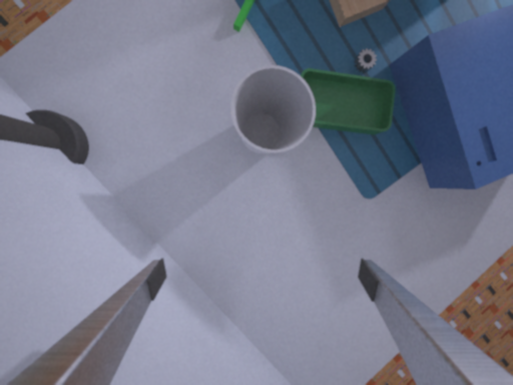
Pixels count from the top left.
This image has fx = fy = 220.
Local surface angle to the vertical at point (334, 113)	90°
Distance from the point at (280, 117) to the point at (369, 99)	15.0 cm
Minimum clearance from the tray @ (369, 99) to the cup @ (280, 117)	1.9 cm
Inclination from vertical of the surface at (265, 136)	90°
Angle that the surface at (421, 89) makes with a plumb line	0°
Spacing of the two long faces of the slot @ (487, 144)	1.3 cm
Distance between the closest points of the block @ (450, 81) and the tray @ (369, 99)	2.2 cm
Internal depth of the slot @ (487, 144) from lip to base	0.5 cm
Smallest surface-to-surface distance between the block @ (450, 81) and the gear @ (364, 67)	3.0 cm
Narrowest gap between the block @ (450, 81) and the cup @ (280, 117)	19.0 cm
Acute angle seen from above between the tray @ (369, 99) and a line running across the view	5°
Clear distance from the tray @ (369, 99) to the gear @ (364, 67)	1.8 cm
